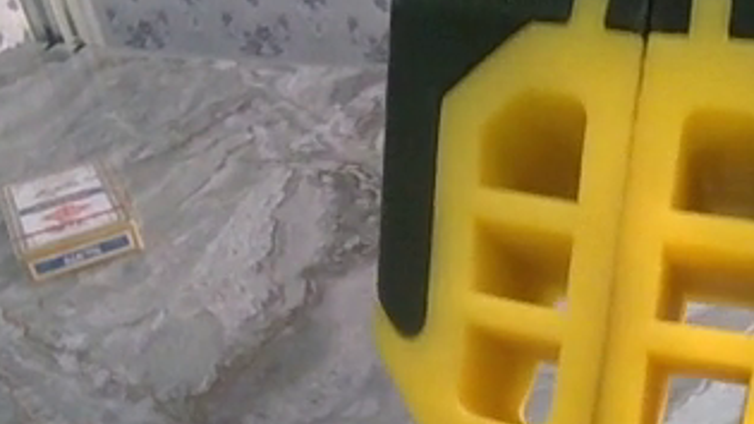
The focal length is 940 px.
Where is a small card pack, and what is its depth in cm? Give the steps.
Pixel: (73, 214)
Opposite edges: (13, 236), (127, 200)
Size in pixels = sqrt((127 - 13)**2 + (236 - 200)**2) = 120 px
Real size ~ 6.0 cm
Depth = focal length * real size / size in pixels = 940 * 6.0 / 120 = 47.0 cm
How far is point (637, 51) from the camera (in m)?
0.091
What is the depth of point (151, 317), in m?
0.455
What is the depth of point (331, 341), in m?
0.434
